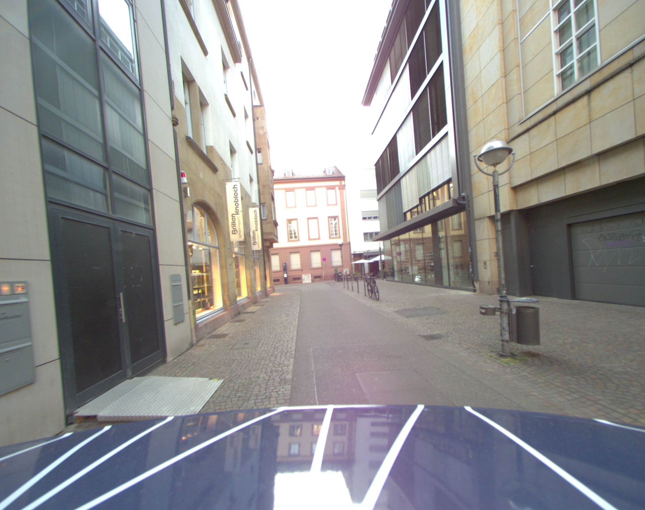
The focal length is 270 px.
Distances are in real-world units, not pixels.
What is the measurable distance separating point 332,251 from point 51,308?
33.0 m

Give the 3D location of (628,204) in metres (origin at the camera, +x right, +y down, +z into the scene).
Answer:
(7.42, -1.21, 6.30)

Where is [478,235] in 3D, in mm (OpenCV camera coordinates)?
(6476, -773, 10875)

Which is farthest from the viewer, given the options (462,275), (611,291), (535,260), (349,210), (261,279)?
(349,210)

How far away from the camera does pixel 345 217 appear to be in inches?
1406

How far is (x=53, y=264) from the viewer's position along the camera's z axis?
9.55 feet

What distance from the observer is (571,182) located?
723 cm

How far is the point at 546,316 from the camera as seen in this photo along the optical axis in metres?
6.83

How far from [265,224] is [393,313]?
11.7 m

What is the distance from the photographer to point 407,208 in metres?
17.8

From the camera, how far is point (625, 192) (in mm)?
6310

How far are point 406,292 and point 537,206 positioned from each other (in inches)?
295

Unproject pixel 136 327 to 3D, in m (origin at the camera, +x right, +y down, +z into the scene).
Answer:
(-2.91, 1.14, 4.22)

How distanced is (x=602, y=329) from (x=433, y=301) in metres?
5.65

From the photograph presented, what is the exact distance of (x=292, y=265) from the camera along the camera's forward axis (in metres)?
35.2

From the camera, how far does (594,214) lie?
699 centimetres

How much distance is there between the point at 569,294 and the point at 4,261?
1168 cm

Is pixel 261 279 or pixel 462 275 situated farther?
pixel 261 279

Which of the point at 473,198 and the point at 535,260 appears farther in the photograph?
the point at 473,198

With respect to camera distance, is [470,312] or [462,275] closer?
[470,312]

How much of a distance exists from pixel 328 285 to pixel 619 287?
21.4m

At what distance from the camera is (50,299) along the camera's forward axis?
285cm

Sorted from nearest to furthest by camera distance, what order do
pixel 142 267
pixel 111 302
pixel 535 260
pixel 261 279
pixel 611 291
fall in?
pixel 111 302
pixel 142 267
pixel 611 291
pixel 535 260
pixel 261 279
